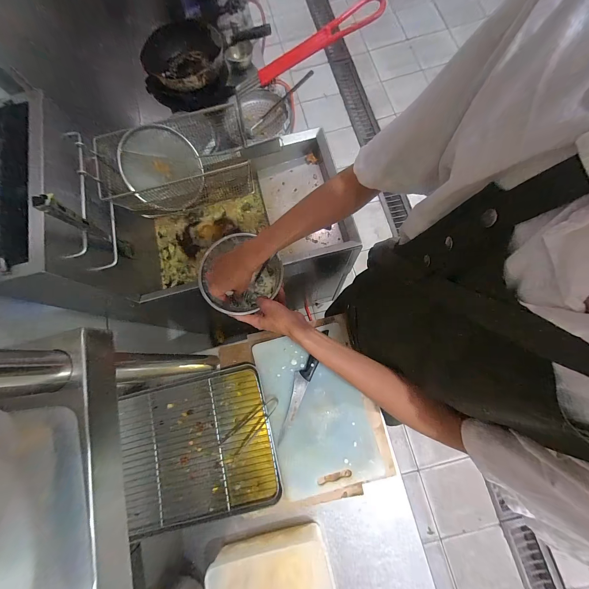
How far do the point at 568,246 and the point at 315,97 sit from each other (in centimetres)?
219.3

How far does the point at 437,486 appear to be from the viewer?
1.34 meters

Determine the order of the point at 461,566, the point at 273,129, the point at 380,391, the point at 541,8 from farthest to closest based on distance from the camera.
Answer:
the point at 461,566, the point at 273,129, the point at 380,391, the point at 541,8

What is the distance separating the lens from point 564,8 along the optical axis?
146mm

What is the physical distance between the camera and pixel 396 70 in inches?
71.99

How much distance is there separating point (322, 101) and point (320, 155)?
146.2 cm

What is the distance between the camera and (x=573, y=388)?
0.593ft

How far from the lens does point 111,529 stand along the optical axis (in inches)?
21.48

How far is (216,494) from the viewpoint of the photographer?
1.890 feet

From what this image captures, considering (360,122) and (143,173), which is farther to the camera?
(360,122)

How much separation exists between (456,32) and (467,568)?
3.13 m

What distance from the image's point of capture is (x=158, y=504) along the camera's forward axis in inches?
22.63

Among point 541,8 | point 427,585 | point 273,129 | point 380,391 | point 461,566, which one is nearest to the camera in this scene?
point 541,8

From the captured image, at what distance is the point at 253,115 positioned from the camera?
3.301ft

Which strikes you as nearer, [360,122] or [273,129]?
[273,129]

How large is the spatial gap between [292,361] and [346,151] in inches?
65.95

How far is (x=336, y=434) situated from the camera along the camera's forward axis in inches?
23.44

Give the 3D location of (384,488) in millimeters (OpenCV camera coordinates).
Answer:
(200, 432, 575)

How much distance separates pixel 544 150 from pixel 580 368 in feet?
0.49

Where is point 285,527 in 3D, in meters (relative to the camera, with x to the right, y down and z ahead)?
(-0.020, 0.505, 0.558)

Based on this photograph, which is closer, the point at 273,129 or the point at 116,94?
the point at 273,129

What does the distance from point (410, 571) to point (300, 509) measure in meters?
0.26

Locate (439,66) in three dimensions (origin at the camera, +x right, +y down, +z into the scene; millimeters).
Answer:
(1026, -1608, 1823)
